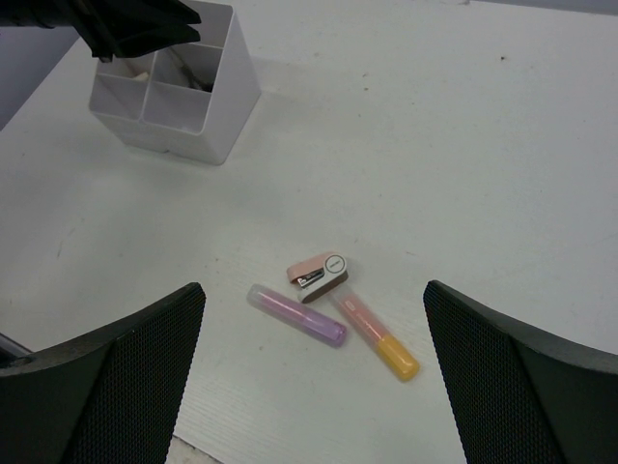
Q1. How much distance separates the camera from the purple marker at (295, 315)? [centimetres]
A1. It's roughly 41 cm from the lens.

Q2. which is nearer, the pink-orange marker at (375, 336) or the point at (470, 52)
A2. It looks like the pink-orange marker at (375, 336) is nearer.

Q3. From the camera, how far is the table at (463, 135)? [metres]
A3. It's 0.48 m away.

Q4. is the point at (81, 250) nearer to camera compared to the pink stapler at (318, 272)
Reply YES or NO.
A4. NO.

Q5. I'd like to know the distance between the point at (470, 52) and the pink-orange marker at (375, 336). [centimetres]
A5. It comes to 42 cm.

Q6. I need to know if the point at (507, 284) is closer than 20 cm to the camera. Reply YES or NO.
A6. NO.

